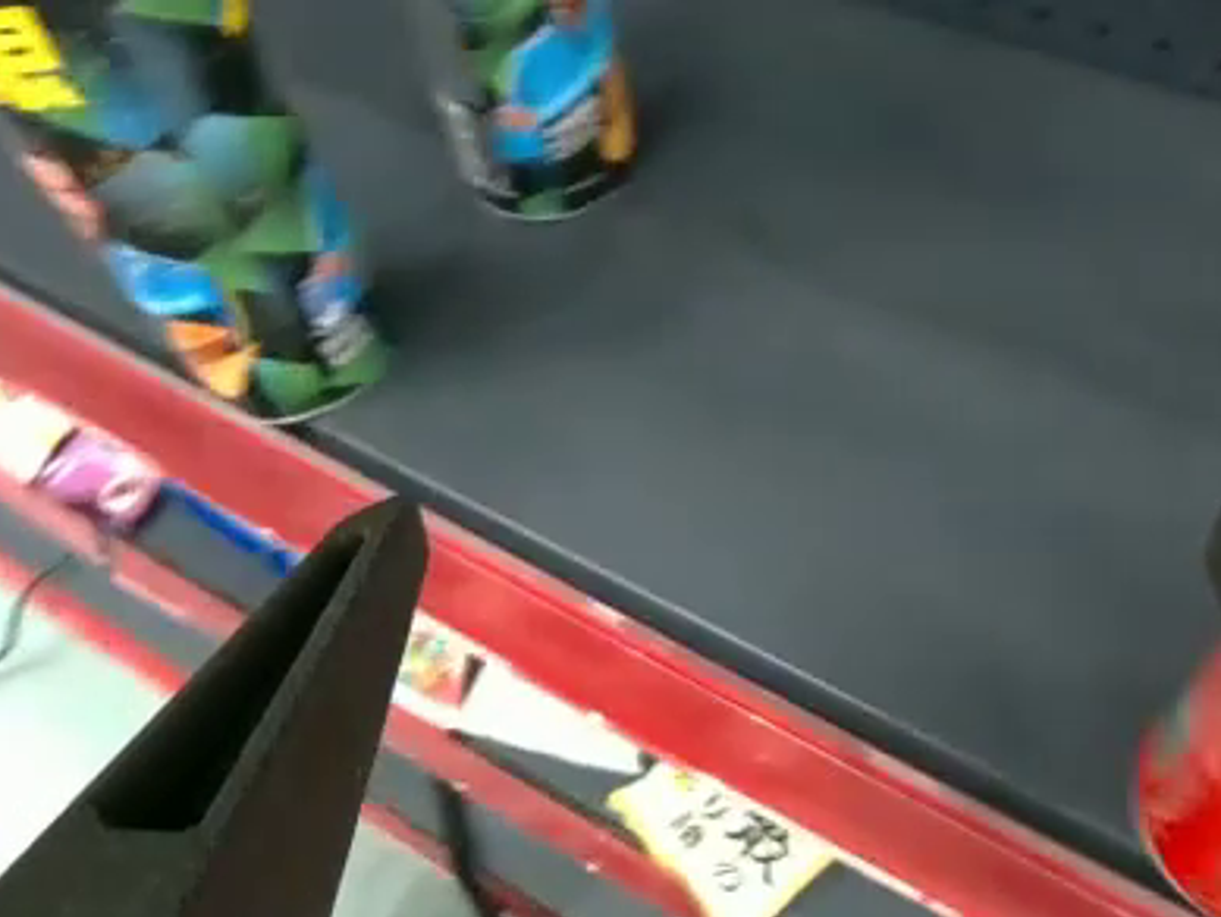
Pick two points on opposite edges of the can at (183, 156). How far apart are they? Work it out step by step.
Real size: about 6.3 cm
Edge pixels: (85, 234), (275, 85)
Apparent size = sqrt((275 - 85)^2 + (234 - 85)^2) = 241 px
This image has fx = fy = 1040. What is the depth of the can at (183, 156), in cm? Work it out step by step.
Distance = focal length * real size / apparent size = 1040 * 6.3 / 241 = 27.2 cm
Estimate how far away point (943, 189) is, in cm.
37.9
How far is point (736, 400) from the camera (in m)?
0.334
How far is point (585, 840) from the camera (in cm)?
71.5
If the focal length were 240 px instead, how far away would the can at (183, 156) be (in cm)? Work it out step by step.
Distance = focal length * real size / apparent size = 240 * 6.3 / 241 = 6.3 cm
